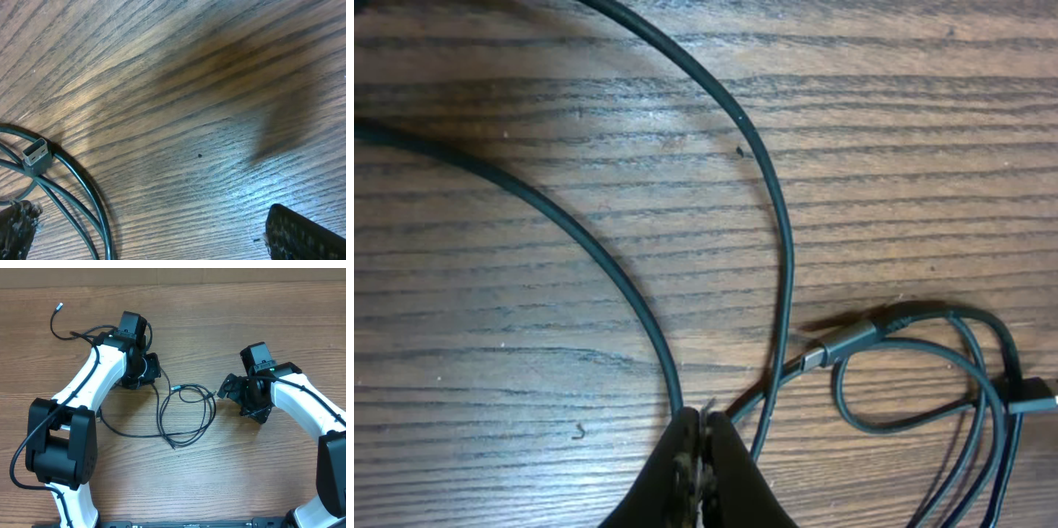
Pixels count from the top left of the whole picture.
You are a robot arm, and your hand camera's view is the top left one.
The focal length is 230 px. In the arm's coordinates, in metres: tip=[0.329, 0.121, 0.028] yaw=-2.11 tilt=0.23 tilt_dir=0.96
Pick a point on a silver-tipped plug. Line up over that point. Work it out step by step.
Silver-tipped plug: pixel (34, 153)
Where the gripper would land: (170, 166)
Offset right in the image ≈ -0.081 m
Offset up in the image ≈ 0.001 m
Image right, in the arm's axes = (cos(yaw), sin(yaw)) = (cos(-2.11), sin(-2.11)) = (-0.513, -0.858)
Image up, in the arm's axes = (-sin(yaw), cos(yaw)) = (0.858, -0.513)
Move = offset right × image right + offset up × image up = -0.081 × (-0.513, -0.858) + 0.001 × (0.858, -0.513) = (0.042, 0.069) m
Goal = tip + move = (0.329, 0.121) + (0.042, 0.069) = (0.371, 0.190) m
Length of the move = √(0.042² + 0.069²) = 0.081 m
Lined up already (within 0.02 m)? 0.081 ≥ 0.02, so no
